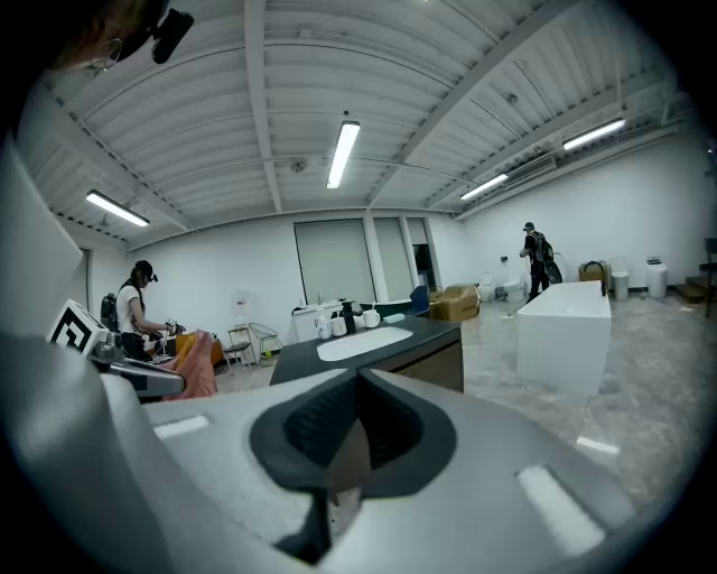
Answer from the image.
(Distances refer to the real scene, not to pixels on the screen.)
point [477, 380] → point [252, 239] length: 4.05m
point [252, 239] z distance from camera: 2.97m
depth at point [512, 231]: 3.30m
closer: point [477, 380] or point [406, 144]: point [477, 380]
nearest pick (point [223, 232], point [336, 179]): point [336, 179]
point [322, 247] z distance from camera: 3.54m
